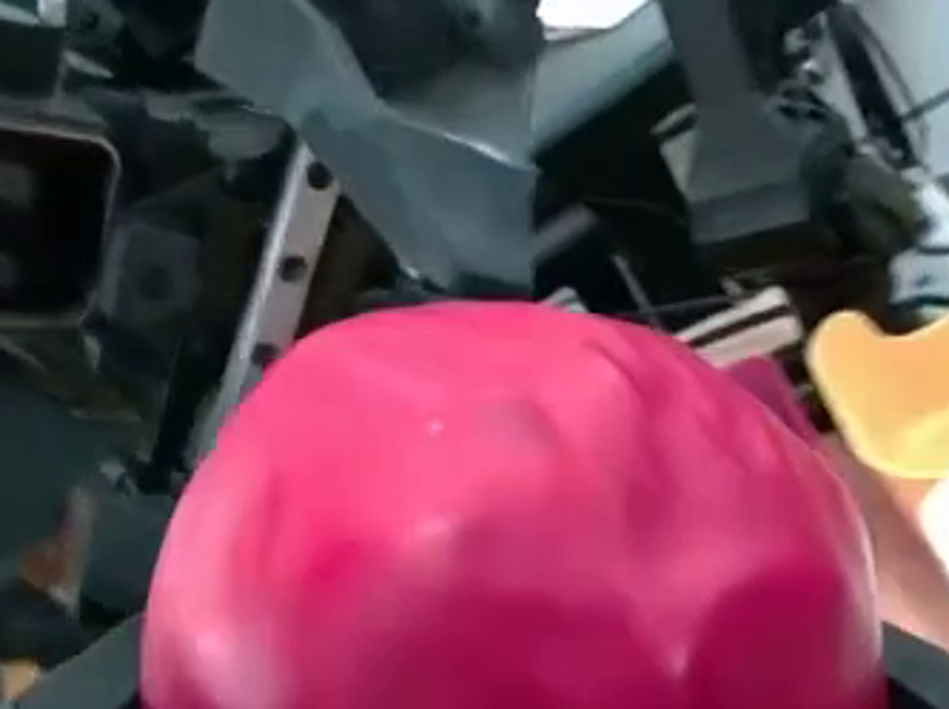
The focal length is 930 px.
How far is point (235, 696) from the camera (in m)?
0.067
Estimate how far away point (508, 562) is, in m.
0.064
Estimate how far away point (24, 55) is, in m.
0.182
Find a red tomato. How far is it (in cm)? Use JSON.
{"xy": [514, 633], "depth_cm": 6.3}
